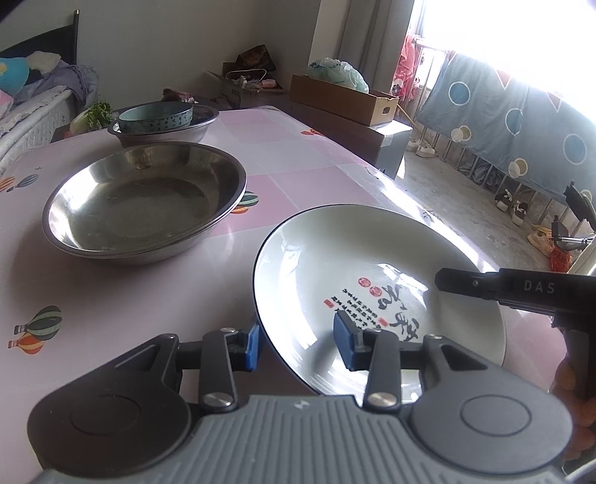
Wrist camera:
1. How far does the white plate at pixel (335, 268) lie from the point of view of this shot?
The camera is 19.7 cm from the white plate at pixel (335, 268).
2. In terms of depth, which comes first from the camera: the point at (336, 164) or the point at (468, 80)?
It looks like the point at (336, 164) is nearer.
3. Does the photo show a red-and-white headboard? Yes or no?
No.
4. What is the depth value of the pink table at pixel (112, 298)?
About 16.2 cm from the camera.
5. For this image, determine the depth of the smaller steel basin.
The smaller steel basin sits about 28.9 cm away.
6. Give a pixel on the blue patterned cloth, and its distance along the optical axis in cm.
(522, 123), 141.9 cm
